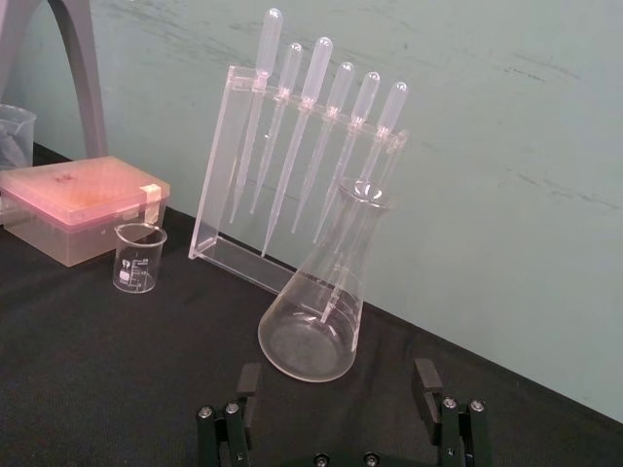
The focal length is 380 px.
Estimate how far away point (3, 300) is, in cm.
27.6
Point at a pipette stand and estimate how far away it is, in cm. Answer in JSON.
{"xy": [230, 245], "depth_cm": 42.7}
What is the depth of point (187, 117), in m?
0.725
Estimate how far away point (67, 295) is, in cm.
29.8
